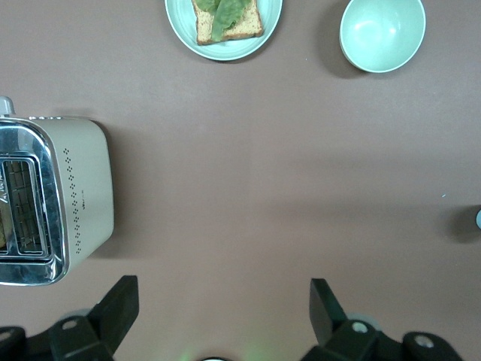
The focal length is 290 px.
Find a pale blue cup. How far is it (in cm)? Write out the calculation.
Location: (381, 34)
Endpoints: (340, 36), (423, 36)
Span in pixels = 423 - 340 = 83 px
Real span: about 13.1 cm
Depth = focal length * real span / span in pixels = 290 * 13.1 / 83 = 45.8 cm
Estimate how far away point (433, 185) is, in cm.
57.2
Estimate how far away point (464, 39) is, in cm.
51.4
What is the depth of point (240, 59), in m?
0.529
